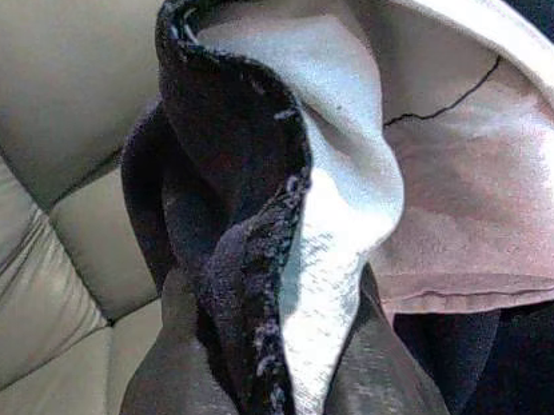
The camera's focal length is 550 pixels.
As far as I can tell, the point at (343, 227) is 7 centimetres from the camera.
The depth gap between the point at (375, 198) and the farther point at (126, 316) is 82 centimetres.
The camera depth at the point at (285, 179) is 6 centimetres.
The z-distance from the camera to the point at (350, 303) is 6 centimetres.
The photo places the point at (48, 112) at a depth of 83 centimetres.
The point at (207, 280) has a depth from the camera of 7 centimetres.
